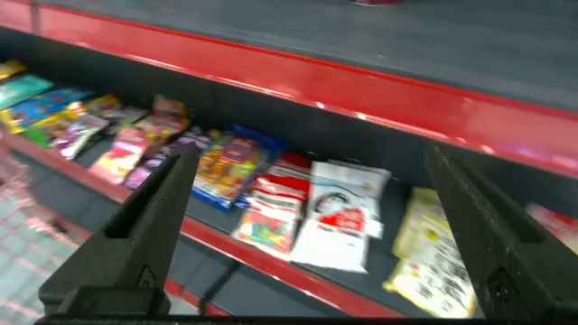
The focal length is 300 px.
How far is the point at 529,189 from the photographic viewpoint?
0.577 meters

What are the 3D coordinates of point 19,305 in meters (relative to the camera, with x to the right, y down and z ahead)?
(-0.924, 0.485, 1.009)

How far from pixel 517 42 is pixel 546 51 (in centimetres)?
2.6

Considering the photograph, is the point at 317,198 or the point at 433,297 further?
the point at 317,198

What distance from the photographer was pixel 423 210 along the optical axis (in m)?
0.619

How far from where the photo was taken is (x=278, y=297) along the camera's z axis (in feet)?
3.003

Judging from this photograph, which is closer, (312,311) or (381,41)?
(381,41)

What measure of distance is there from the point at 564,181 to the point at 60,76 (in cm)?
150.3

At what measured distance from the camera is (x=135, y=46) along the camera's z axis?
33.3cm

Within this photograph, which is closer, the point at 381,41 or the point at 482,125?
the point at 482,125

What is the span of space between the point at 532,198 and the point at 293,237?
18.98 inches

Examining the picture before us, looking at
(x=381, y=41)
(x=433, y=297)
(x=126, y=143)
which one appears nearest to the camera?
(x=381, y=41)

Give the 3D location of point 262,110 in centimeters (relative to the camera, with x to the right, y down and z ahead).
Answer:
(-6.8, -13.5, 75.2)

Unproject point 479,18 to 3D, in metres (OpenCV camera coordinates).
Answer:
(0.219, -0.168, 0.339)

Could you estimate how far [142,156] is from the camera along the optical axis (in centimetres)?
75.9

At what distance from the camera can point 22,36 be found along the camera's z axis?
3.395 ft

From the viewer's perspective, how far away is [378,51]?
26.5 cm

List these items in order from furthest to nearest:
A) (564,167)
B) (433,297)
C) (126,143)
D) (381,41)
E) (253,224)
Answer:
(126,143) > (253,224) > (433,297) > (381,41) > (564,167)

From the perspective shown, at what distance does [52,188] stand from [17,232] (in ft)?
0.684

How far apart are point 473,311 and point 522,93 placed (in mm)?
435

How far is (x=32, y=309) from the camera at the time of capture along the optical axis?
100.1 centimetres

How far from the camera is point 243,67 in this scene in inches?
11.21

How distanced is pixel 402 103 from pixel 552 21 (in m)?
0.250
